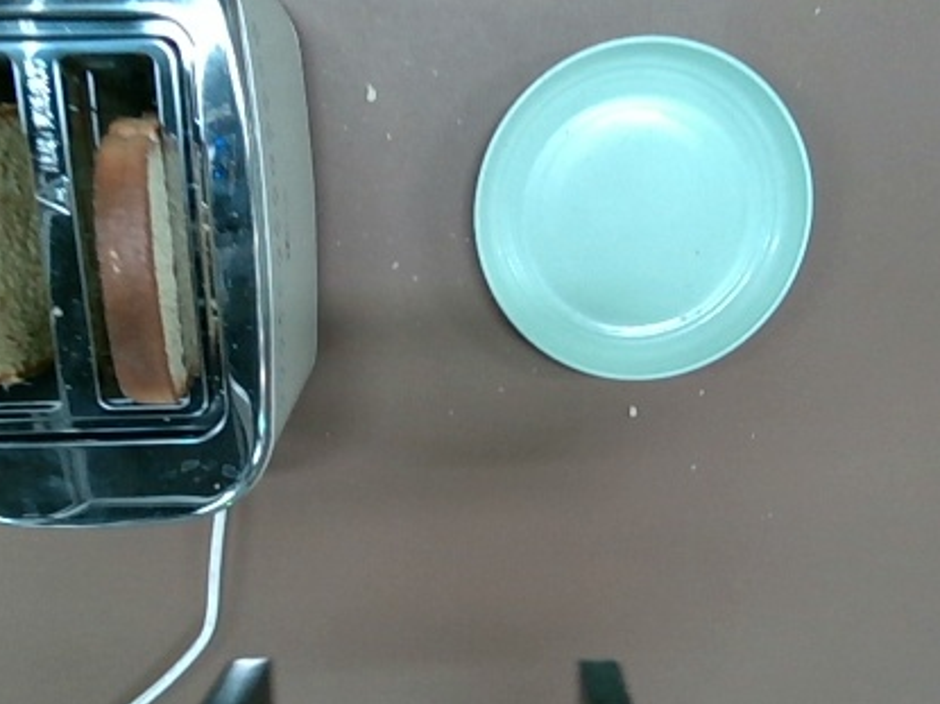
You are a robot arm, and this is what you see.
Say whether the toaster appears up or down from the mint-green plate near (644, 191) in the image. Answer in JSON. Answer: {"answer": "up"}
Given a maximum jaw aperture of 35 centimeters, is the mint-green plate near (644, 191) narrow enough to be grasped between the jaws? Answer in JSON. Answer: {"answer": true}
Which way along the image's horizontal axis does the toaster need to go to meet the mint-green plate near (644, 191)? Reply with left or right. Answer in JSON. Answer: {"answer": "right"}
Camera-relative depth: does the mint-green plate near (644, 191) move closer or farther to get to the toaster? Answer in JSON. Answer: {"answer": "closer"}
